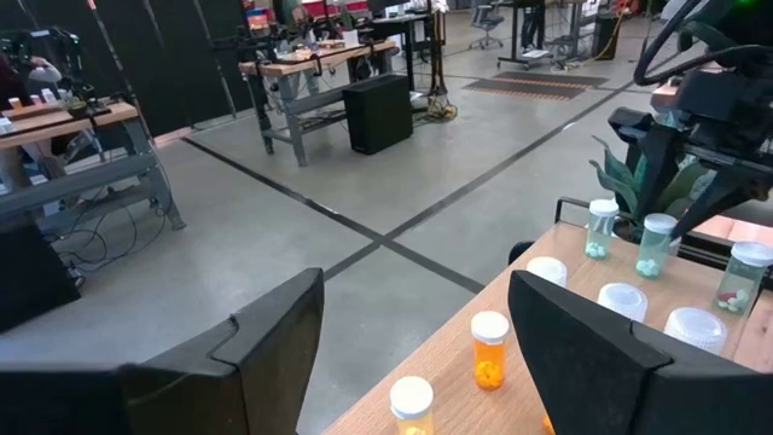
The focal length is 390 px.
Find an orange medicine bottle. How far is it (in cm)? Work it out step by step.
Position in the image: (489, 322)
Opposite edges: (474, 350), (505, 350)
Span in pixels = 505 - 474 = 31 px
Real span: about 2.2 cm
Depth = focal length * real span / span in pixels = 390 * 2.2 / 31 = 27.7 cm
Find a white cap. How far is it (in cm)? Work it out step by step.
Position in the image: (412, 394)
Opposite edges: (390, 398), (433, 398)
Span in pixels = 433 - 390 = 43 px
Real span: about 2.6 cm
Depth = focal length * real span / span in pixels = 390 * 2.6 / 43 = 23.6 cm
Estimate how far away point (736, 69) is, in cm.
32.1
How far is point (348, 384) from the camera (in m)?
1.493
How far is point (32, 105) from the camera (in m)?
2.281
